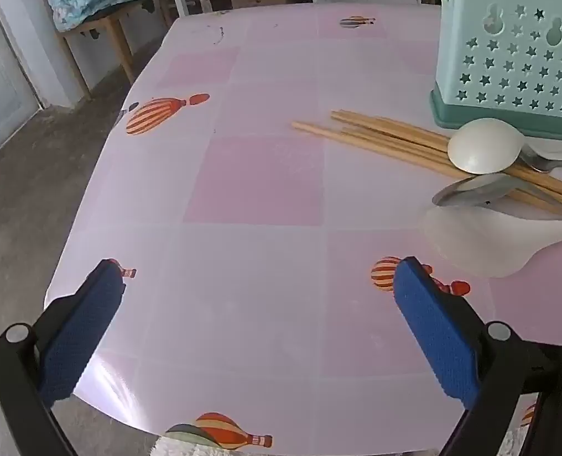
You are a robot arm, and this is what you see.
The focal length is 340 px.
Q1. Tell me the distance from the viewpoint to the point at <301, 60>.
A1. 0.356 m.

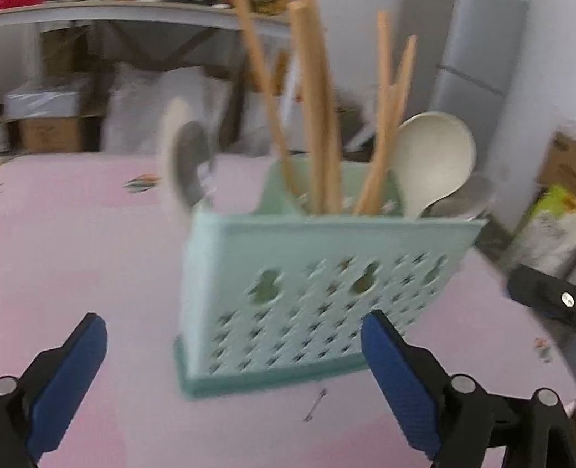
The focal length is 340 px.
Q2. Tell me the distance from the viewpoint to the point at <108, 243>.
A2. 0.304 m.

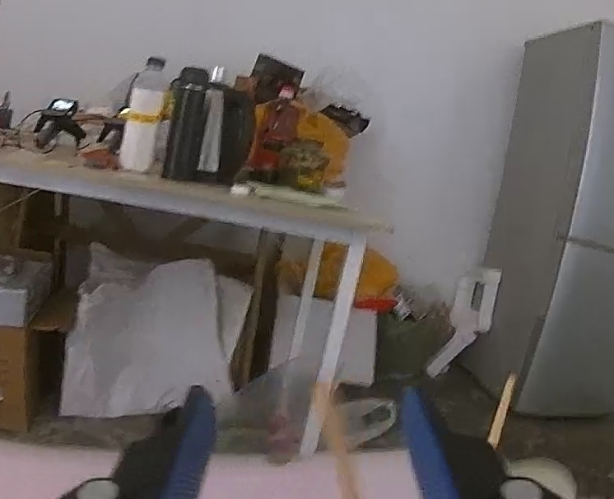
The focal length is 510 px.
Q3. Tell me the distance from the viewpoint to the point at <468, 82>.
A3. 2.200 m.

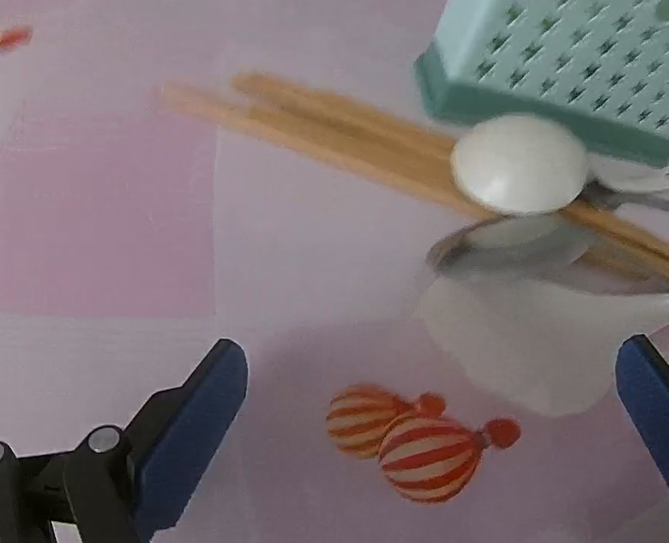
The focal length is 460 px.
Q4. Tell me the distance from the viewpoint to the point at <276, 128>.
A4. 0.182 m.

